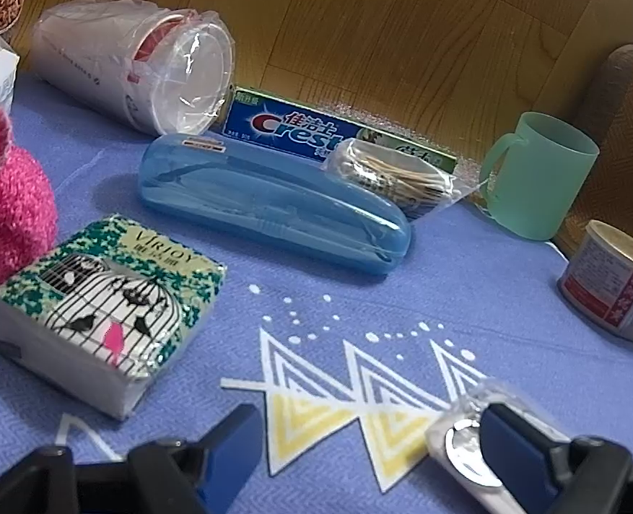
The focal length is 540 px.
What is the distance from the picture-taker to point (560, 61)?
48.9 centimetres

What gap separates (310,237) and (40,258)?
141 millimetres

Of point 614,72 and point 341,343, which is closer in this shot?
point 341,343

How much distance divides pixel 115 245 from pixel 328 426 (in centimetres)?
10.0

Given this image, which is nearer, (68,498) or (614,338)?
(68,498)

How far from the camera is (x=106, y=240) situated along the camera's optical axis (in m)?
0.185

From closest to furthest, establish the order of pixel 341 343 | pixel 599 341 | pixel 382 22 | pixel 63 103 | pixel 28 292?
1. pixel 28 292
2. pixel 341 343
3. pixel 599 341
4. pixel 63 103
5. pixel 382 22

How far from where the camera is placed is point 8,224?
151 mm

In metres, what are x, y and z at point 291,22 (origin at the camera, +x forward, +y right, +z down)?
(0.462, -0.027, -0.215)

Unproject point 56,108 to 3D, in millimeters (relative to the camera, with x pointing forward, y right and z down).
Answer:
(336, -183, -104)

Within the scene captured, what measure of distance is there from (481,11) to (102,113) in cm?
35.1

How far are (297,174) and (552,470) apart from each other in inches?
8.67

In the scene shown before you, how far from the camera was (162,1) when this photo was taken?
17.37 inches

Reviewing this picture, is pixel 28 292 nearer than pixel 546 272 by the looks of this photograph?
Yes

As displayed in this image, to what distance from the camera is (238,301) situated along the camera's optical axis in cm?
22.5

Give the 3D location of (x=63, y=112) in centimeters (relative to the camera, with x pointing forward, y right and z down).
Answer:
(33.2, -17.5, -10.0)

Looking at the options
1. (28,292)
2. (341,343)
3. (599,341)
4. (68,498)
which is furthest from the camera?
(599,341)

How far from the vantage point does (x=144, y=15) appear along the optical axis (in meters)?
0.323

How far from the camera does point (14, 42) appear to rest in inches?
13.42

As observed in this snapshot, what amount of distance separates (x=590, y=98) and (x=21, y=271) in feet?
1.773

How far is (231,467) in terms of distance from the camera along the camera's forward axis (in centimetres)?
11.3

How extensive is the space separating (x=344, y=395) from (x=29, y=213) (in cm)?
13.0

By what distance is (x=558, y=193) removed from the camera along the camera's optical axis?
0.444 meters
